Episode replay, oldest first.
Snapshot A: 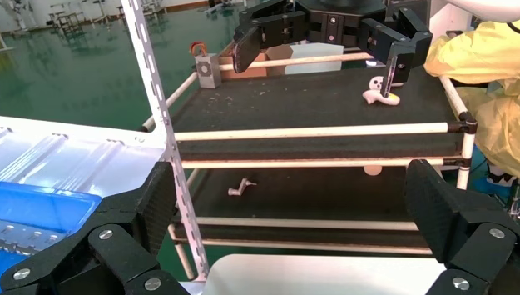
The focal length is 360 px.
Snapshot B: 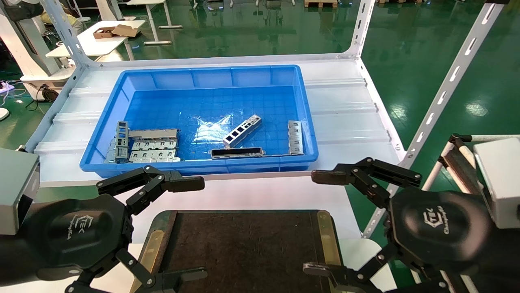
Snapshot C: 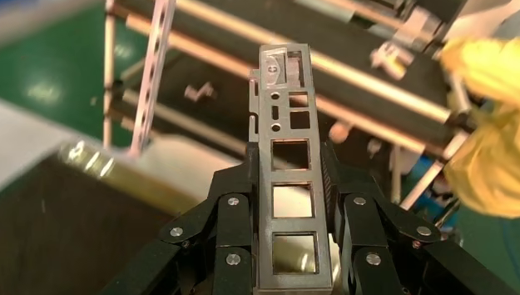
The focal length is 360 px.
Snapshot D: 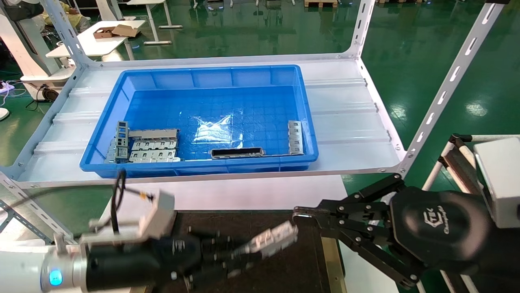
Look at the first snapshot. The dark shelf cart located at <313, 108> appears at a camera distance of 1.39 metres.
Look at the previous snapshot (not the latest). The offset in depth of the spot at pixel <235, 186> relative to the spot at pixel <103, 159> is -0.40 metres.
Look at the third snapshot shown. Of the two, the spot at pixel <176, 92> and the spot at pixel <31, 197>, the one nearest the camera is the spot at pixel <31, 197>.
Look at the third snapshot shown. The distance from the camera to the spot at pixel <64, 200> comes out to 0.46 metres.
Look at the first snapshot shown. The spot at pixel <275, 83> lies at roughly 1.71 metres from the camera.
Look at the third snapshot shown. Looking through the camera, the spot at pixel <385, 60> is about 1.21 metres away.
